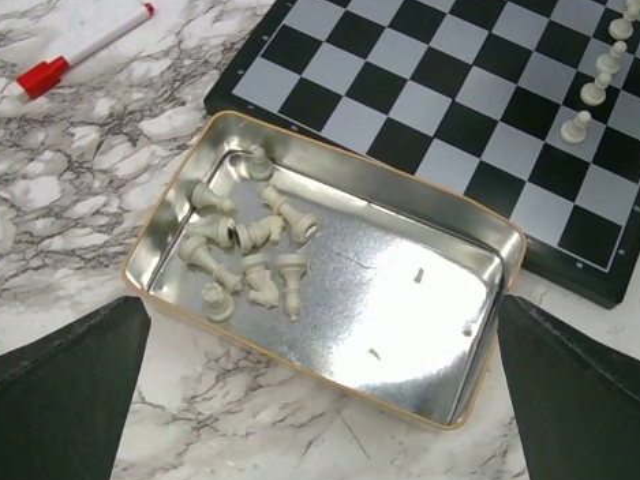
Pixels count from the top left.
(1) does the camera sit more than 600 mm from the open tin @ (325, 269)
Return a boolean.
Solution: False
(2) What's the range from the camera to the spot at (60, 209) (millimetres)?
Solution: 373 mm.
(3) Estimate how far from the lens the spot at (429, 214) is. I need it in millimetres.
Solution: 352 mm from the camera.
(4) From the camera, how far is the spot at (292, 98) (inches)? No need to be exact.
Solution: 15 in.
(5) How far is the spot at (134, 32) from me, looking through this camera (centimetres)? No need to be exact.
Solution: Somewhere near 42 cm.
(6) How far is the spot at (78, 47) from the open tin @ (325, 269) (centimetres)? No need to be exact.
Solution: They're about 23 cm apart.
